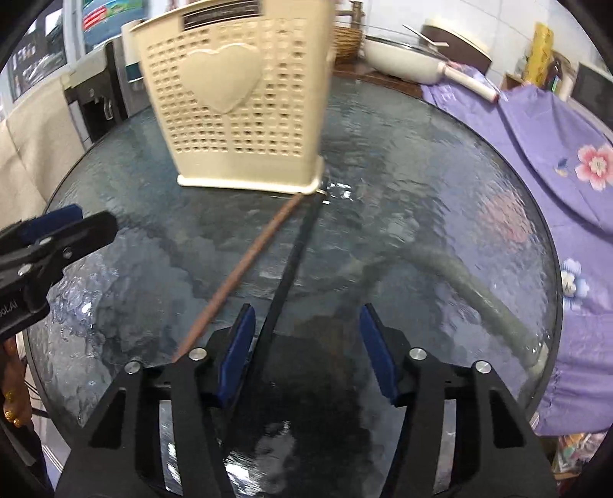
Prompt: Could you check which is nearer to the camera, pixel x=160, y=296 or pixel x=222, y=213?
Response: Pixel x=160, y=296 is nearer.

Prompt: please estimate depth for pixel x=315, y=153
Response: It's about 6.5 inches away.

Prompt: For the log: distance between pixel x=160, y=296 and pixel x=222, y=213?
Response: Just about 3.1 inches.

